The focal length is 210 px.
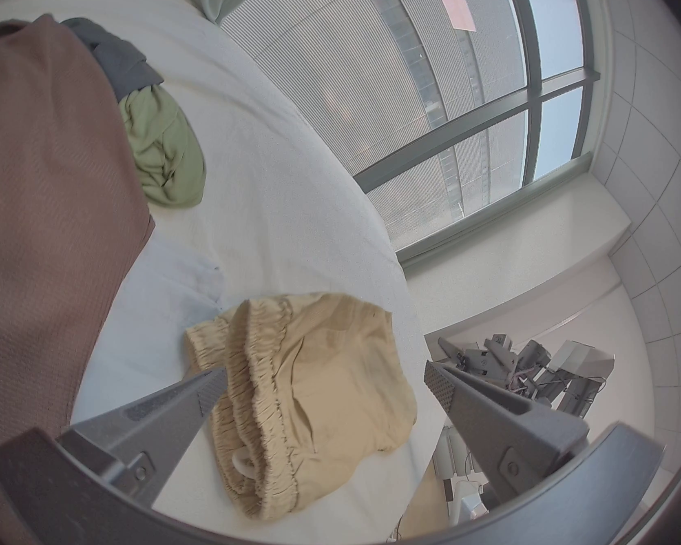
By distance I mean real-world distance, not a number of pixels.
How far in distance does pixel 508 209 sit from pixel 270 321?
7.899 ft

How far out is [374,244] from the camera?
2.998 ft

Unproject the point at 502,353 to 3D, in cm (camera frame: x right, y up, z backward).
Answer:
(23.1, -11.6, -25.1)

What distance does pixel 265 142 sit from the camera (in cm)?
37.5

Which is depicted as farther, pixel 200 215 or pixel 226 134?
pixel 226 134

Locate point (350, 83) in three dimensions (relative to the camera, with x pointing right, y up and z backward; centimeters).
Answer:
(7.5, 101.2, -88.9)

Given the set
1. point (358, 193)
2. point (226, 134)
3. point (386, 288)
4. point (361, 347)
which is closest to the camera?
point (226, 134)

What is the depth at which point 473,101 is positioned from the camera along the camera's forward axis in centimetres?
105.6

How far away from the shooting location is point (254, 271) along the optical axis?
0.22 m

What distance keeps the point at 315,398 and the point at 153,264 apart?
0.20 meters

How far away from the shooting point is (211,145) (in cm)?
22.5

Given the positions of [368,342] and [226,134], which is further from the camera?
[368,342]

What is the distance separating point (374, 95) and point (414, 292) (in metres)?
1.75

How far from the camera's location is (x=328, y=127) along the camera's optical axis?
109.9 cm

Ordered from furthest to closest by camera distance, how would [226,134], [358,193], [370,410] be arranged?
[358,193]
[370,410]
[226,134]

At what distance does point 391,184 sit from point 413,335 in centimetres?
112.4

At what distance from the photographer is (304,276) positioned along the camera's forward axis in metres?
0.31

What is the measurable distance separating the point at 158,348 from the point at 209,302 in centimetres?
5.7

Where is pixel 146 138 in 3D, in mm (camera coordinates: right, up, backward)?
(-162, 112, -114)

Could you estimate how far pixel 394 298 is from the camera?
79.3 cm

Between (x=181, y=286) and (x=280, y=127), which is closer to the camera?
(x=181, y=286)

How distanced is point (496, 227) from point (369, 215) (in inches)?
61.79

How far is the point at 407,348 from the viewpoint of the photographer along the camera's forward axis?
0.67 metres
